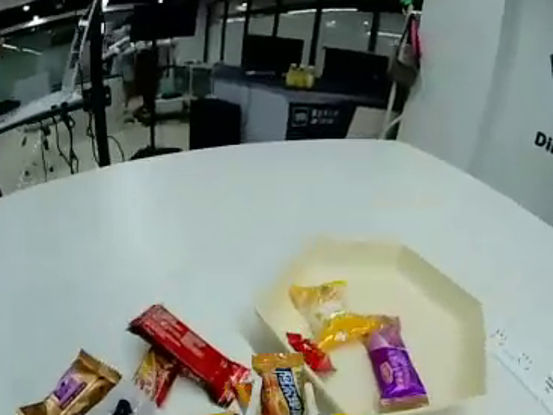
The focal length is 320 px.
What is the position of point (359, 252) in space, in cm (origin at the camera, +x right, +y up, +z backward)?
(9.0, -4.7, -33.6)

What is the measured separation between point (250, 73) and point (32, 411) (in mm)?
2992

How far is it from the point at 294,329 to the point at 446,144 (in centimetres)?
241.3

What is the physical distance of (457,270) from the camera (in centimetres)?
37.2

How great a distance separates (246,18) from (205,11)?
81.9 centimetres

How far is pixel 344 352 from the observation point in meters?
0.236

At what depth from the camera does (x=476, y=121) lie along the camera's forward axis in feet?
6.398

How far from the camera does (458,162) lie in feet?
7.026

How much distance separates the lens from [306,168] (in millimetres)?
626

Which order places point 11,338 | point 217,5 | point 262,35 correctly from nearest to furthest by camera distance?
point 11,338, point 262,35, point 217,5

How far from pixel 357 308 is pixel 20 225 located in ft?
1.569

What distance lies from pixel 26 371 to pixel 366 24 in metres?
4.158

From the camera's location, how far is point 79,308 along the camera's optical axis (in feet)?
0.819

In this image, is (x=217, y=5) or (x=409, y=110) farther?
(x=217, y=5)

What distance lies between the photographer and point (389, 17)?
3.047 meters

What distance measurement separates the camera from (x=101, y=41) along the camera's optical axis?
2.302ft

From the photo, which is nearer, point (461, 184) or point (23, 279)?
point (23, 279)

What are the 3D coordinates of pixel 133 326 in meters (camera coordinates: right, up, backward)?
(-0.105, -0.083, -0.203)

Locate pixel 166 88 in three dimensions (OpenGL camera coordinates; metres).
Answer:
(-1.614, 1.868, -4.412)

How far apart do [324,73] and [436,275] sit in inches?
145.61

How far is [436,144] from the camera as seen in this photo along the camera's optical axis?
2.271m

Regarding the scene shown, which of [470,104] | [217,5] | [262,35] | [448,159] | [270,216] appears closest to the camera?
[270,216]

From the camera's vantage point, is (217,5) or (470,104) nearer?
(470,104)
